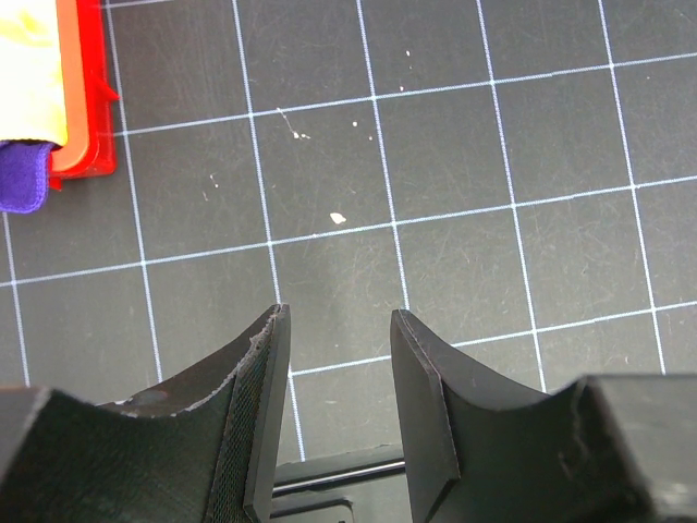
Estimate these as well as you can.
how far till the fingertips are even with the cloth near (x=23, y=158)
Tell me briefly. 13.9 centimetres in the pointing direction.
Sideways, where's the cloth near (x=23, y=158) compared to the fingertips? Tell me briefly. 19.8 centimetres left, roughly.
